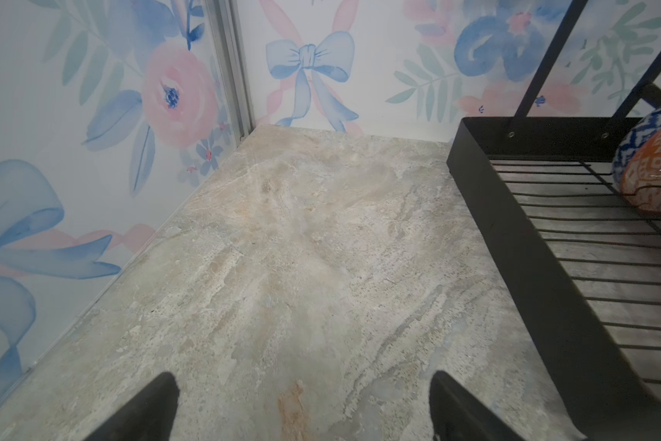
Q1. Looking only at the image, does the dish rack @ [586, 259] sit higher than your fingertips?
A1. Yes.

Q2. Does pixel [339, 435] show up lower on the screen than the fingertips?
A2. Yes.

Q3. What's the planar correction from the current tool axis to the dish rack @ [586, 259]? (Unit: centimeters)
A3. 26.1 cm to the right and 3.6 cm down.

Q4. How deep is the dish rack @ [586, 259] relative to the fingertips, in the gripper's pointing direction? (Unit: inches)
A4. Roughly 5.4 in.

